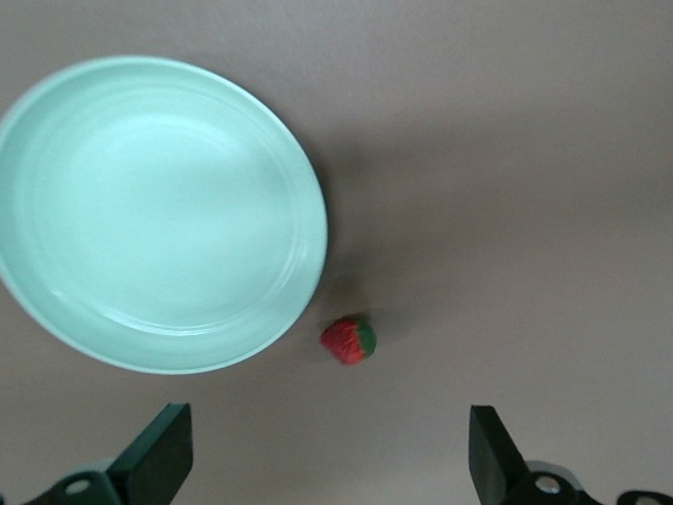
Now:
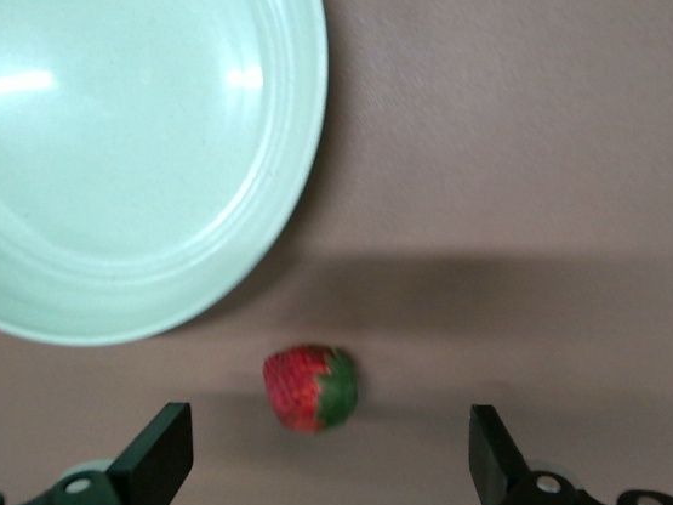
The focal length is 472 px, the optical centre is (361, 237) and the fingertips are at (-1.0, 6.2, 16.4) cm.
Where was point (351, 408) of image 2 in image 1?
[377, 342]
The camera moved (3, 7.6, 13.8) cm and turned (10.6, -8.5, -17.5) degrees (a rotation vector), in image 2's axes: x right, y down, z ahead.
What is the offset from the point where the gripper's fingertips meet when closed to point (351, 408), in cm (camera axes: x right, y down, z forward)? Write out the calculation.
In image 1: (377, 342)
Lens distortion: small
Without the rotation = (377, 342) rotated by (-10.6, 8.5, 17.5) degrees = (401, 450)
Parallax in x = 401 - 351 = 50 px
Pixels from centre = 401 - 361 = 40 px
Depth = (focal length · move right - pixels from centre · move ahead) / parallax = (472 · 3 - 40 · 13.8) / 50 = (1416 - 552) / 50 = 864 / 50 = 17.3 cm
Right of the camera = (x - centre x) · depth / focal length = (351 - 361) · 17.3 / 472 = -0.4 cm
Down from the camera = (y - centre y) · depth / focal length = (408 - 237) · 17.3 / 472 = 6.3 cm
From the fingertips = (right, down, depth) - fingertips = (-0.4, 6.3, 17.3) - (-1.0, 6.2, 16.4) = (0.6, 0.1, 0.9) cm
Would closing now pinch that exact spot? maybe
